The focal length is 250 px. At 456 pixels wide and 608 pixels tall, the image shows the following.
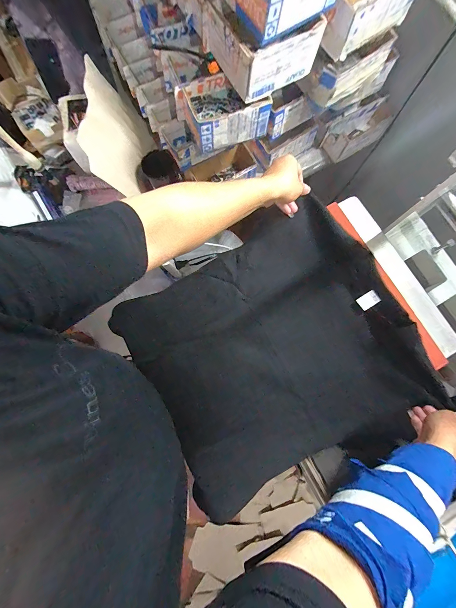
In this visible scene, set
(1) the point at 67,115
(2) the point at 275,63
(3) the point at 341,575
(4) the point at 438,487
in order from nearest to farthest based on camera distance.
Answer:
1. (3) the point at 341,575
2. (4) the point at 438,487
3. (2) the point at 275,63
4. (1) the point at 67,115

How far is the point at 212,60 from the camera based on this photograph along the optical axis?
1.639 feet

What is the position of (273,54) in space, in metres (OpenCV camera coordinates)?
(0.077, -0.408, 0.428)

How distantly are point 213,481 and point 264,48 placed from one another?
0.730m

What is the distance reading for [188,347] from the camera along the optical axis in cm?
49.5

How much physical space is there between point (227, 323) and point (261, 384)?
0.135 meters

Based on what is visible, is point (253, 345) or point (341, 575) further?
point (253, 345)

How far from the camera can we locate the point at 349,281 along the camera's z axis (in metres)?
0.497

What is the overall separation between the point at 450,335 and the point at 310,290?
29.9 centimetres

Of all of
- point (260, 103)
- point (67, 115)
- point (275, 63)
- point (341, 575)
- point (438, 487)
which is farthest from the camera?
point (67, 115)

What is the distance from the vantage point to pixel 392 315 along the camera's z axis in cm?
45.6

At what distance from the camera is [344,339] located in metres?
0.481

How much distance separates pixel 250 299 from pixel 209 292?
0.273 ft

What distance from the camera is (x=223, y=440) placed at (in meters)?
0.458

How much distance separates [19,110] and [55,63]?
423 millimetres

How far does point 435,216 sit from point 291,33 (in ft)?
1.763

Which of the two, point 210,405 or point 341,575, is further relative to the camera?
point 210,405

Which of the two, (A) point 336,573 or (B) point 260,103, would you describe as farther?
(B) point 260,103

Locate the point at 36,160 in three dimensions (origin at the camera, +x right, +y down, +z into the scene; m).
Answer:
(-0.461, -0.344, 0.635)

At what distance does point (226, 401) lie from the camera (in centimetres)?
48.0

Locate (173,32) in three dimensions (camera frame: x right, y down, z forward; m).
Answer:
(-0.108, -0.548, 0.532)

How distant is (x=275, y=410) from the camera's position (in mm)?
466

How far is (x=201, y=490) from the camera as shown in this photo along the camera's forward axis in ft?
1.407
